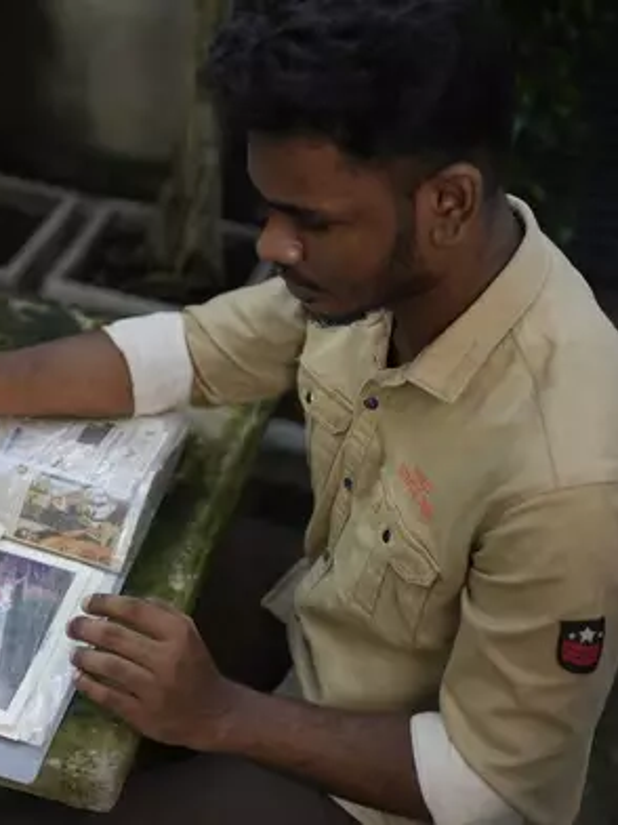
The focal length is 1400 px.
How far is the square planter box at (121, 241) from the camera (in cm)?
192.2
